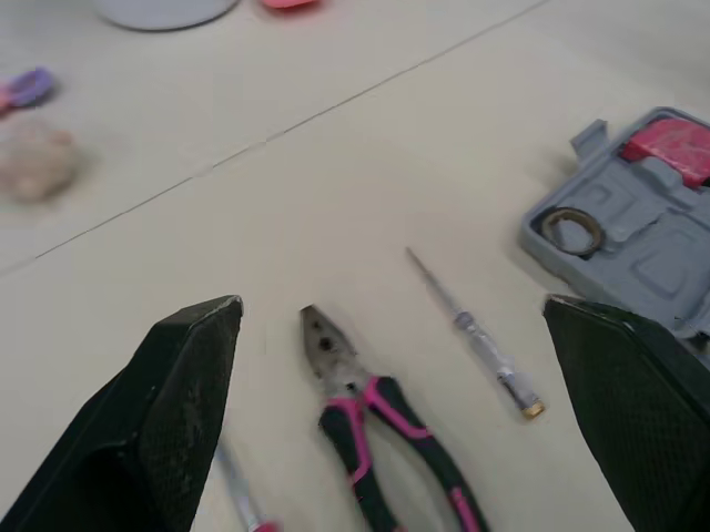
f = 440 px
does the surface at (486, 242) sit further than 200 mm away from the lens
yes
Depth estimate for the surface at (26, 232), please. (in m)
0.316 m
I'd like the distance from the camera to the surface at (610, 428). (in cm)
7.6 cm
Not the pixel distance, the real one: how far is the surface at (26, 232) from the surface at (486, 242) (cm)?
33.3 cm
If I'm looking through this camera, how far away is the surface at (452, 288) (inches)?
11.3 in
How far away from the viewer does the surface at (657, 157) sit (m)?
0.333 m
